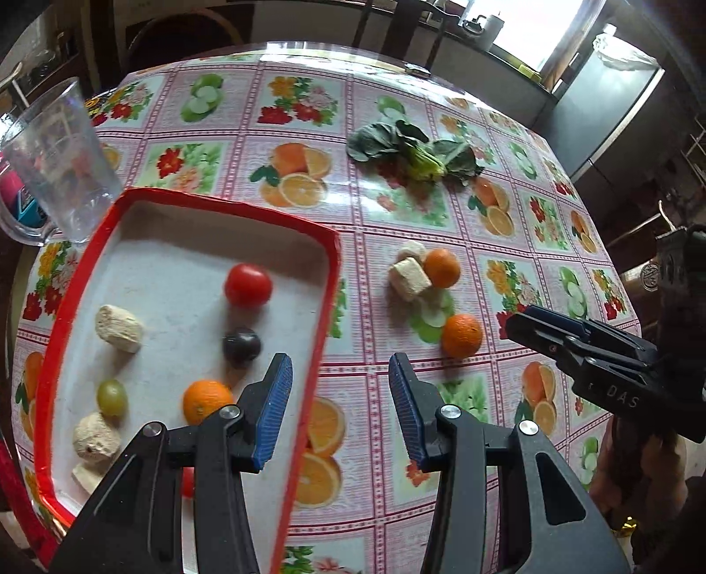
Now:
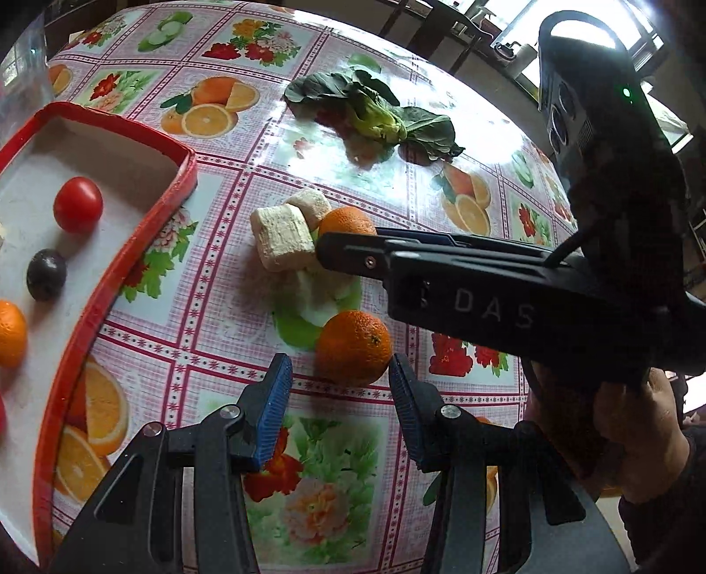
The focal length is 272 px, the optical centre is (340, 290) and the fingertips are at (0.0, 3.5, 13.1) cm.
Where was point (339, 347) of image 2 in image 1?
[454, 338]
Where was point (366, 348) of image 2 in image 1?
[469, 335]
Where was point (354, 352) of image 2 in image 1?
[463, 339]
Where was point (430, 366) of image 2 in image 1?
[500, 335]
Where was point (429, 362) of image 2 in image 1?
[498, 333]
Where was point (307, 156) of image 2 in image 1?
[390, 209]
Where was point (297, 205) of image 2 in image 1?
[411, 256]
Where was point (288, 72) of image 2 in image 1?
[339, 130]
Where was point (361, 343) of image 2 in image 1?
[466, 334]
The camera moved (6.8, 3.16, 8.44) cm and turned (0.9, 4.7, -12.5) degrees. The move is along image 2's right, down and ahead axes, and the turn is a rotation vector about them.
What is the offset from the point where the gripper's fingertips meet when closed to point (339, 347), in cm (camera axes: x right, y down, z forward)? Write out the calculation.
Match in image 1: (454, 338)
Lens distortion: too large to triangulate
Depth by eye ≈ 12.0 cm
Right of the camera = (x − centre x) × depth ÷ focal length = (339 − 340) × 12.0 ÷ 272 = 0.0 cm
Down from the camera = (y − centre y) × depth ÷ focal length = (347 − 290) × 12.0 ÷ 272 = 2.5 cm
Offset = (right, down, depth) − fingertips = (0.0, 2.5, 12.0) − (0.0, 3.5, 13.1) = (0.0, -1.0, -1.1) cm
If I closed now, would that point be between the fingertips? maybe
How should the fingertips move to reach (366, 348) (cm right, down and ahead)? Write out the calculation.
Match in image 1: (469, 335)
Lens distortion: too large to triangulate
Depth by eye ≈ 11.9 cm
Right of the camera = (x − centre x) × depth ÷ focal length = (366 − 340) × 11.9 ÷ 272 = 1.1 cm
Down from the camera = (y − centre y) × depth ÷ focal length = (348 − 290) × 11.9 ÷ 272 = 2.5 cm
Offset = (right, down, depth) − fingertips = (1.1, 2.5, 11.9) − (0.0, 3.5, 13.1) = (1.1, -1.0, -1.2) cm
If I closed now, would that point be between the fingertips? maybe
